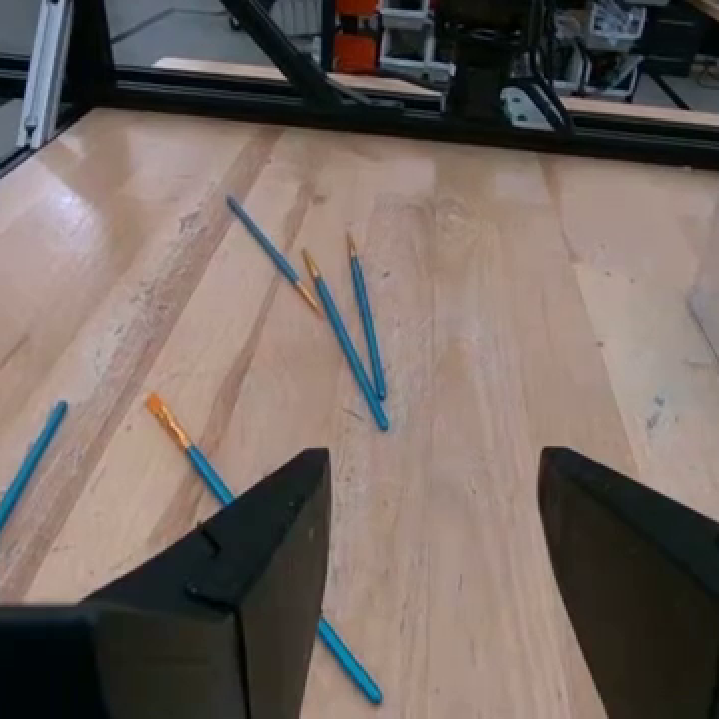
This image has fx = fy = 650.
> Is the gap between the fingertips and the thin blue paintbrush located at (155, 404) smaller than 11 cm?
No.
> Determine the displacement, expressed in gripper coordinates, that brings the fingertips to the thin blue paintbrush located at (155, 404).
11.2 cm to the left, 6.9 cm down and 18.1 cm forward.
